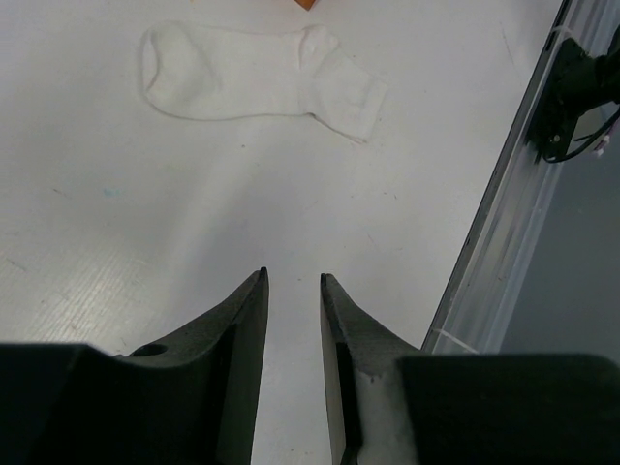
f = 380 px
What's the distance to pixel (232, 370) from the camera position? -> 3.2 inches
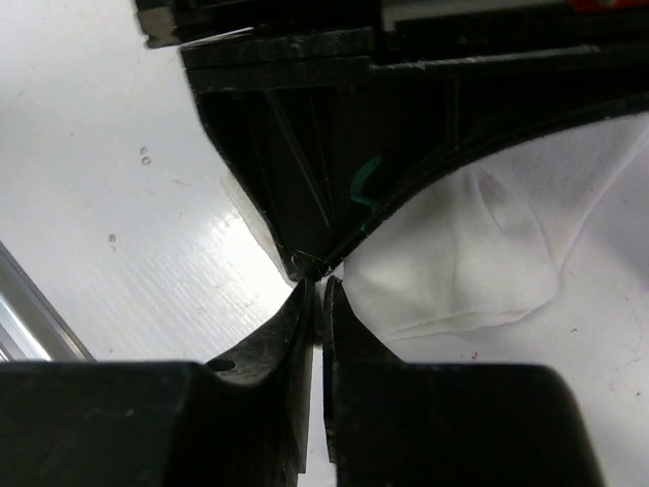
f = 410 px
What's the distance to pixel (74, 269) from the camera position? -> 7.6 inches
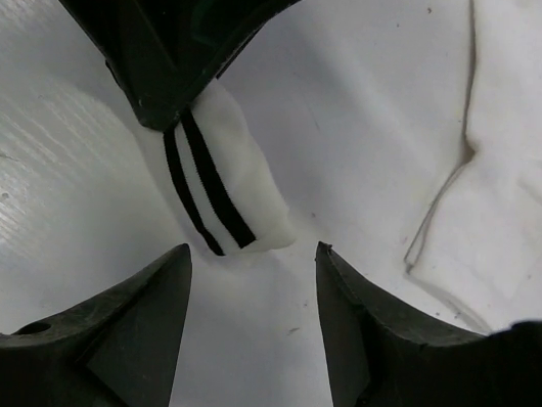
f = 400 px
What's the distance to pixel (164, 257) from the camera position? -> 5.2 inches
